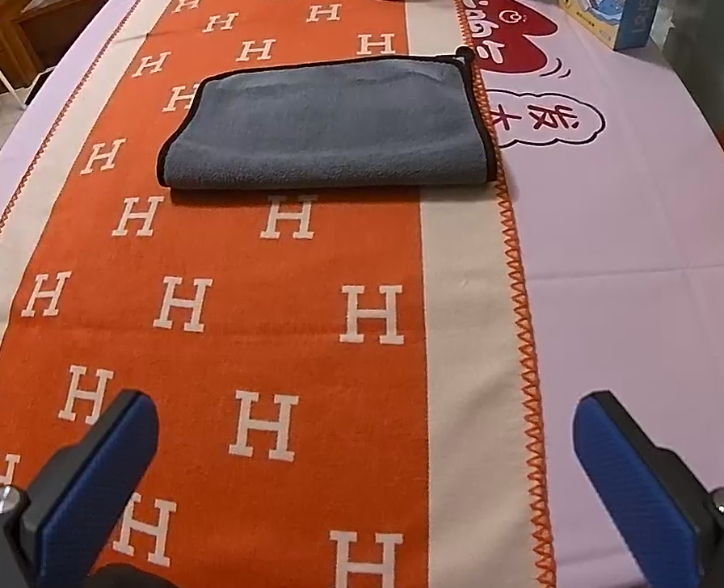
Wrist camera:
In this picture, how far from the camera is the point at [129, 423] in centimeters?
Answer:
Approximately 9.9 cm.
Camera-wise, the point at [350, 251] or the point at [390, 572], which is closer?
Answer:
Closer: the point at [390, 572]
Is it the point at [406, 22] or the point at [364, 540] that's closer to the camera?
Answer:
The point at [364, 540], by the look of it.
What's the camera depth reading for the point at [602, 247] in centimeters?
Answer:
I'd estimate 36.5 cm.
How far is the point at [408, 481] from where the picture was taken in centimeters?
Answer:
I'd estimate 29.3 cm.
